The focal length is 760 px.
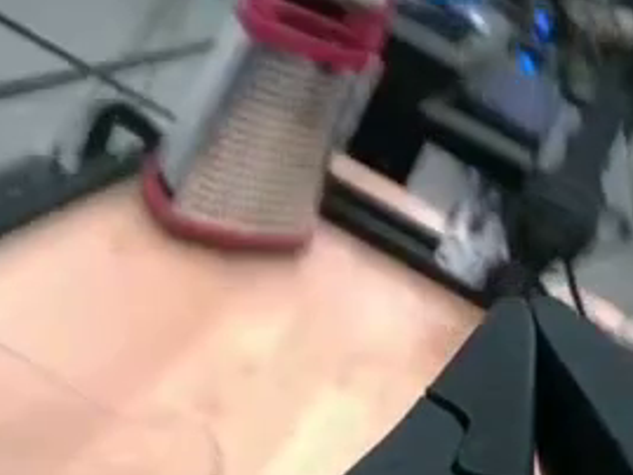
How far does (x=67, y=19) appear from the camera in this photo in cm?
334.3

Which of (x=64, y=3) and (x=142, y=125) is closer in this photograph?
(x=142, y=125)

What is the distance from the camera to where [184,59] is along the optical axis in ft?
11.523

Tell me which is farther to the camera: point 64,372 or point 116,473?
point 64,372

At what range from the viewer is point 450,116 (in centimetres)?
109.6

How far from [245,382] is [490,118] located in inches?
26.83

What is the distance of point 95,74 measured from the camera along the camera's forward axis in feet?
9.968

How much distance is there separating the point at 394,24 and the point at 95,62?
2.253 meters

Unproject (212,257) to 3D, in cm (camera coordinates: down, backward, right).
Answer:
(1.6, -67.3, -8.4)

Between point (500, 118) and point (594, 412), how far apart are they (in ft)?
3.540

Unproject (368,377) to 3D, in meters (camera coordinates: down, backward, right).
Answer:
(0.111, -0.617, 0.043)

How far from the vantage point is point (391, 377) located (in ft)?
2.065

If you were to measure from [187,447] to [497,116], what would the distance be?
0.764m

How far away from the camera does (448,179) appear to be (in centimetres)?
114.0

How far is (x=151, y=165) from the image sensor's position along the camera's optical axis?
0.717 metres

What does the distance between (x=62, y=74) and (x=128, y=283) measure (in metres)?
2.531

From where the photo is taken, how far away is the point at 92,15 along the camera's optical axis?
348.8 centimetres

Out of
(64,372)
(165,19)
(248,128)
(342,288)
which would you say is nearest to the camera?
(64,372)

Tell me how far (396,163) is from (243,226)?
51.9 centimetres

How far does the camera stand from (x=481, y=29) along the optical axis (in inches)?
46.94

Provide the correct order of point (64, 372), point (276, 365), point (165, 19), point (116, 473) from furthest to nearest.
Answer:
point (165, 19) → point (276, 365) → point (64, 372) → point (116, 473)

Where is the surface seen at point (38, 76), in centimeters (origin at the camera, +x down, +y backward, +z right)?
(-56.9, -283.5, -95.4)

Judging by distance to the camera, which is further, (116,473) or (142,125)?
(142,125)
